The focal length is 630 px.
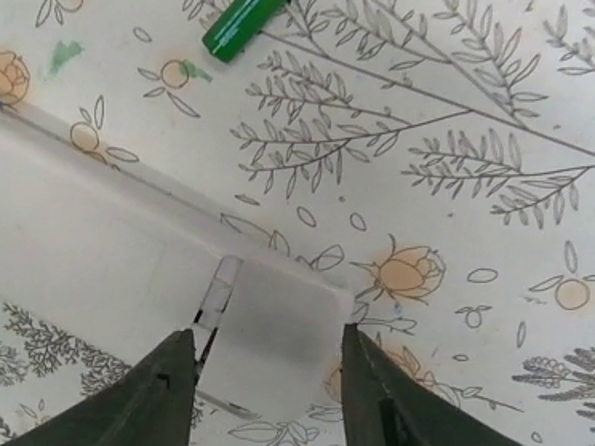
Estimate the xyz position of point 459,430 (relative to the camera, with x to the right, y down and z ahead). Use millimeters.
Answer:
(23, 29, 87)

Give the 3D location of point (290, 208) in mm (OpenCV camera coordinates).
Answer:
(-2, -4, 191)

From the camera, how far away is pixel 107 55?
18.9cm

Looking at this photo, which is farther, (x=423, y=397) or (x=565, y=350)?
(x=565, y=350)

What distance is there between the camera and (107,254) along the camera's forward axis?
0.184m

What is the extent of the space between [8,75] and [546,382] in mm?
191

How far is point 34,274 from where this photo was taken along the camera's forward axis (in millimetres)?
189

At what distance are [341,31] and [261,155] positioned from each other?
4.1 cm

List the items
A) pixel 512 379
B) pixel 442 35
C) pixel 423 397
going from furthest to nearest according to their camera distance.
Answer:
1. pixel 512 379
2. pixel 442 35
3. pixel 423 397

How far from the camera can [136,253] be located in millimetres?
183

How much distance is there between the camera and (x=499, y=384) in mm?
193

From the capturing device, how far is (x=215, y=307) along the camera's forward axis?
0.184 m

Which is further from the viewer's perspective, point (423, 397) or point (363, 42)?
point (363, 42)

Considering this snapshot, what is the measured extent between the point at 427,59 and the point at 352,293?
71 millimetres

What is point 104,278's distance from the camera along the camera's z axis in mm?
187

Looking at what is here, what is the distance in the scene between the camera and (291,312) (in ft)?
0.601

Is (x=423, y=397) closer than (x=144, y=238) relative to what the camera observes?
Yes

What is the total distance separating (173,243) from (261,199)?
0.030 meters

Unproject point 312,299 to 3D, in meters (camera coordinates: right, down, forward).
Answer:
(0.004, 0.022, 0.183)

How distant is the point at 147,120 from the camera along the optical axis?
0.192m

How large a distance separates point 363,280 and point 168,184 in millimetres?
67

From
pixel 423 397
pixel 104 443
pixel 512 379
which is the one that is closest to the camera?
pixel 104 443

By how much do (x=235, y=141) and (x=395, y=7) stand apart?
5.8 cm
